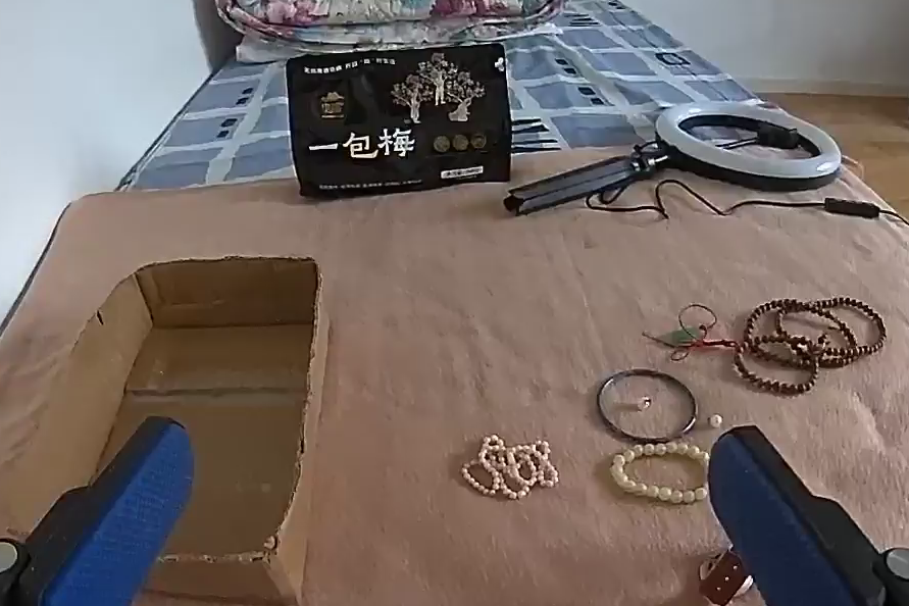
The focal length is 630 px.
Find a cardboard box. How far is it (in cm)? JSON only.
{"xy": [206, 343], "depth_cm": 47.9}
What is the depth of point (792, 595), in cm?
7.3
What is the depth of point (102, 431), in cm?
38.8
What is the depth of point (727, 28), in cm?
174.1
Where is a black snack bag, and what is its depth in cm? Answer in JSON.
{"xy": [416, 117], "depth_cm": 66.0}
